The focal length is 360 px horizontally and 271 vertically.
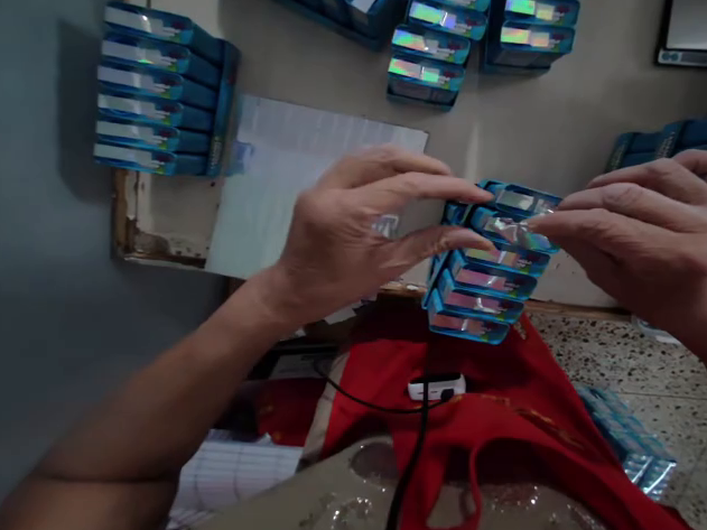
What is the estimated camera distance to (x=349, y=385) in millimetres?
530

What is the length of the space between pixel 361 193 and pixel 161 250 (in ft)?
1.663

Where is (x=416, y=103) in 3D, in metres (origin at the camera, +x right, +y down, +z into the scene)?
(0.081, -0.279, 0.438)

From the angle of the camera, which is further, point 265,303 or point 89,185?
point 89,185

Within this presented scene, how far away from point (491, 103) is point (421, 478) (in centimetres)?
51.1

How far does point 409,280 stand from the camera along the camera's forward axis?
55.5 centimetres

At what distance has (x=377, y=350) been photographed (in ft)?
2.037

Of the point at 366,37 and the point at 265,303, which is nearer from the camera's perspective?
the point at 265,303

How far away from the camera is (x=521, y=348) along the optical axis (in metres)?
0.527

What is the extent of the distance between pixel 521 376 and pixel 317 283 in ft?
1.410

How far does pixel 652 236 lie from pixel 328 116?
44.5 cm

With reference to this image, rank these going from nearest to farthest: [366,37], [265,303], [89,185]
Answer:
[265,303], [366,37], [89,185]

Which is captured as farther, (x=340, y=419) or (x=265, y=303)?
(x=340, y=419)

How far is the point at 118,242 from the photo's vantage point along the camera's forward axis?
58.5cm

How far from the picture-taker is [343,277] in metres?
0.190

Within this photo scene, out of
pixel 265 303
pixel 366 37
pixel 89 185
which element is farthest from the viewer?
pixel 89 185

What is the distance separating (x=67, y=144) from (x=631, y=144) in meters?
0.689

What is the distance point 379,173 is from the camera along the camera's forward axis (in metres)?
0.177

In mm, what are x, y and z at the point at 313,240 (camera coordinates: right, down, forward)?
(-18, -16, 179)

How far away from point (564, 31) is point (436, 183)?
1.210ft

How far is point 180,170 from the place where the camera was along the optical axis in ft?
1.460

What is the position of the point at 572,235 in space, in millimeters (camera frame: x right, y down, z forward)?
(107, -19, 157)

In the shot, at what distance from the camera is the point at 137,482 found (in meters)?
0.291
